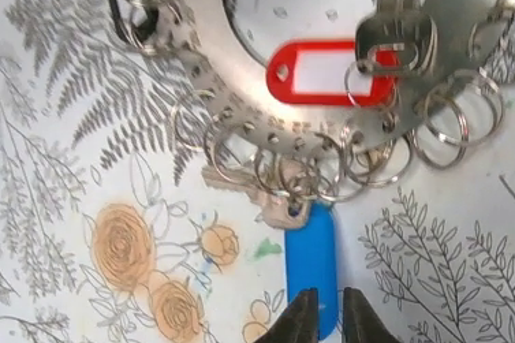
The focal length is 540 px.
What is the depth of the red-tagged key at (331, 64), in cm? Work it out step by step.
Real span ~ 2.2 cm
Edges: (331, 40), (331, 105)
Apparent span = 105 - 40 = 65 px
Depth = focal length * real span / apparent span = 540 * 2.2 / 65 = 18.3 cm
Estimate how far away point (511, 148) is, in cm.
15.9
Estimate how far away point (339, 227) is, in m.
0.189
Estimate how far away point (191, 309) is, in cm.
22.6
